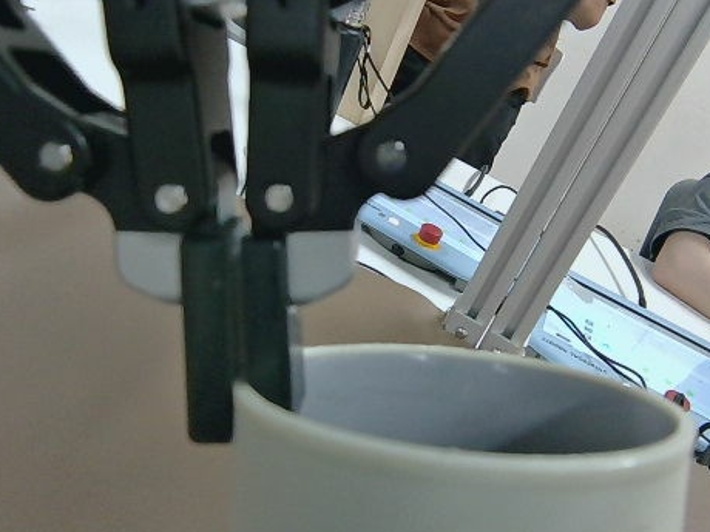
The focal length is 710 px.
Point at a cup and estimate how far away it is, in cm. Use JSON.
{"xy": [431, 468], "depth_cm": 9.1}
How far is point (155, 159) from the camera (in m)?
0.12
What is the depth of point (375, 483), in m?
0.09
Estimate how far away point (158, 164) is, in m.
0.12
